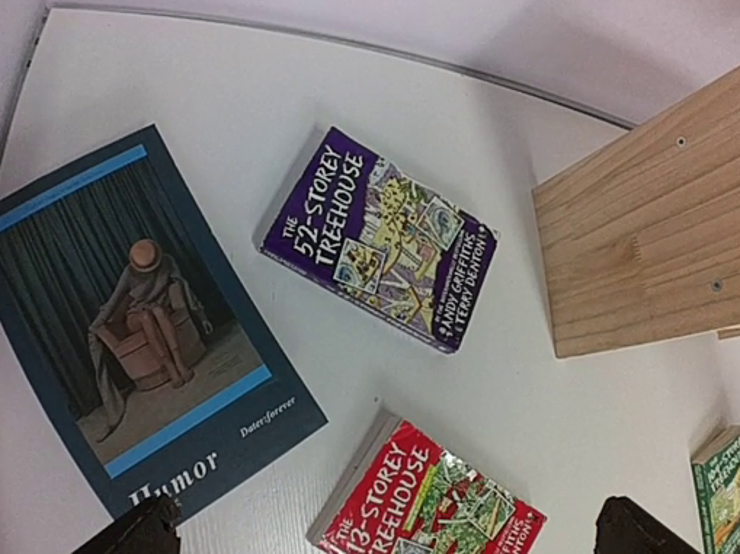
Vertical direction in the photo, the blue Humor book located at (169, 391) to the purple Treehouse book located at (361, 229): up.
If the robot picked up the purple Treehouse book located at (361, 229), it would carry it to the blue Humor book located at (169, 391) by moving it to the left in the frame.
